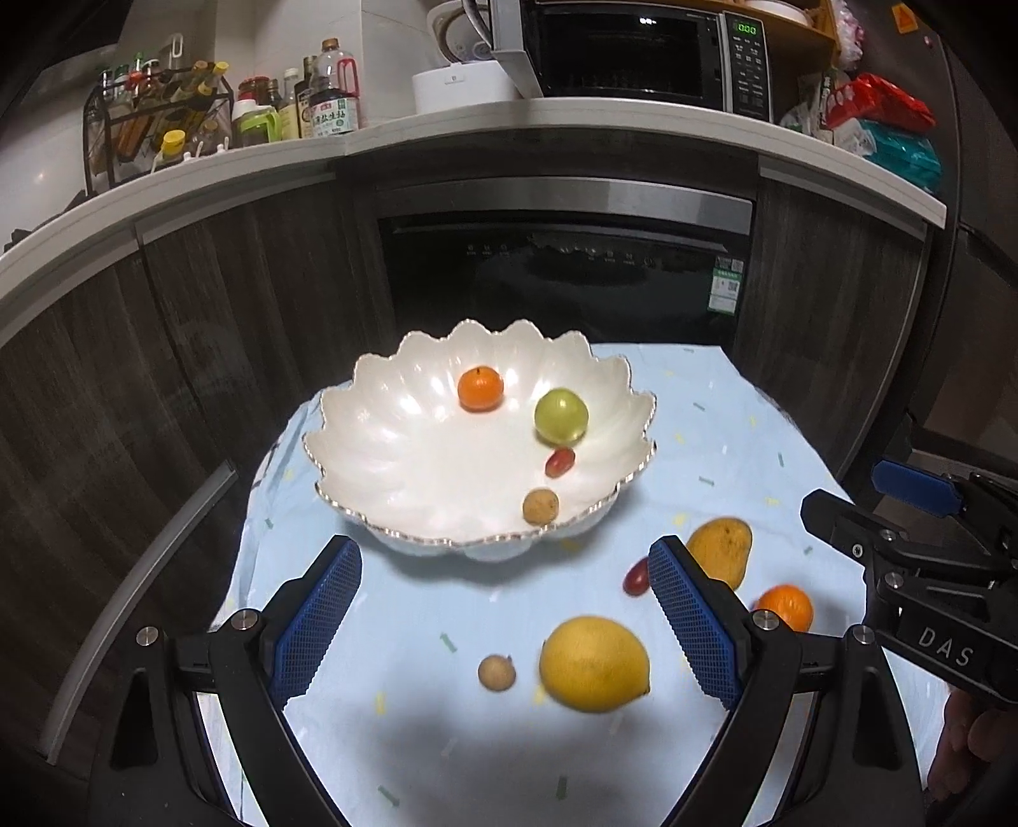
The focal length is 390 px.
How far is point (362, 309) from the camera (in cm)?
66.5
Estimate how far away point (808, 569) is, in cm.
22.1
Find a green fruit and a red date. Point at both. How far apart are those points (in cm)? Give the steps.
Green fruit: at (560, 415), depth ≈ 33.1 cm
Red date: at (564, 457), depth ≈ 32.0 cm
Offset in the image plane ≈ 3.6 cm
Depth offset = 33.1 − 32.0 = 1.1 cm
Total distance = √(offset in the image plane² + depth offset²) = √(3.6² + 1.1²) = 3.8 cm
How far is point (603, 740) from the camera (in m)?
0.163
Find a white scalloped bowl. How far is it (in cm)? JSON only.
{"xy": [436, 478], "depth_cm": 32.9}
